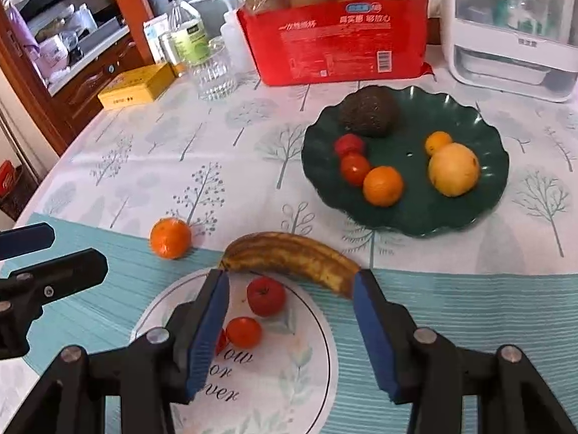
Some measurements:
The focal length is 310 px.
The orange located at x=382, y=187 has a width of 4.0 centimeters.
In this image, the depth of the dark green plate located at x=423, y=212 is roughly 28.2 centimeters.
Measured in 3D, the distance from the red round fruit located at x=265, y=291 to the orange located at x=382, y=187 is 14.3 centimeters.
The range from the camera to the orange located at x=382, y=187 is 28.0 centimeters.
